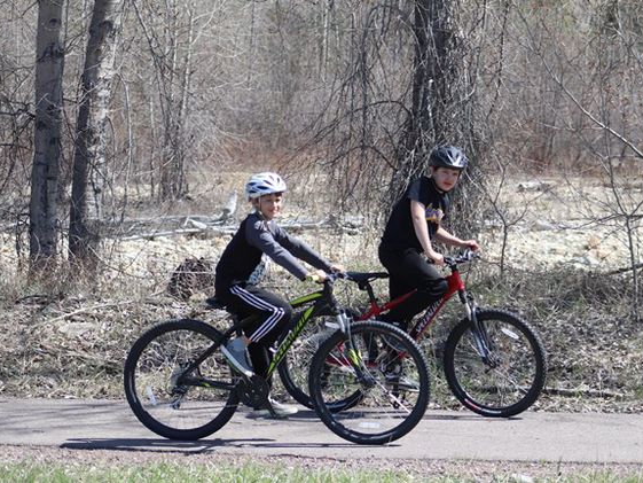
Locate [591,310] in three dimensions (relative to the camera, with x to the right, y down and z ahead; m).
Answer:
(2.41, 0.61, 19.99)

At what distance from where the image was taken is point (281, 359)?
48.2 ft

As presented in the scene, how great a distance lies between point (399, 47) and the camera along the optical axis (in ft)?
71.3

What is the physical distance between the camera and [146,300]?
20979 millimetres

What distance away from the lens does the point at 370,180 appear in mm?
22154

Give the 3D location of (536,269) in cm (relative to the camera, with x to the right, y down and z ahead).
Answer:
(210, 27, 2183)

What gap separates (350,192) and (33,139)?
13.6 feet

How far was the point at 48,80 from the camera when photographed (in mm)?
23236

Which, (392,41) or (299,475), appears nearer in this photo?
(299,475)

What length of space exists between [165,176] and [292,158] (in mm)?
11717

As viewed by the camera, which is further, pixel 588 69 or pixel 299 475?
pixel 588 69

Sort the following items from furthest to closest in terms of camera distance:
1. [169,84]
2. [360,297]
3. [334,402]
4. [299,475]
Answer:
[169,84] > [360,297] > [334,402] > [299,475]

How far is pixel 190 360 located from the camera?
14943mm

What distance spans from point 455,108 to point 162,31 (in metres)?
16.0

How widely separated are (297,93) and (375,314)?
19840 mm

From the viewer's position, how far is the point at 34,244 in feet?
76.9

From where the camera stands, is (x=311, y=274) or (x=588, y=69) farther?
(x=588, y=69)

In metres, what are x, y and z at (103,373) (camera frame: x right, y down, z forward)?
(-1.76, 1.07, 18.14)

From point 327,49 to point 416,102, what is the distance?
147 inches

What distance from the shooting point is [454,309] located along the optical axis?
1976 centimetres

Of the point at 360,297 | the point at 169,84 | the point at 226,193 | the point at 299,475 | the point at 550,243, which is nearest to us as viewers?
the point at 299,475

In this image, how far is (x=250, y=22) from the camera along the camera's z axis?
5129 centimetres

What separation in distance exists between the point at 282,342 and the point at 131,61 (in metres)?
15.2
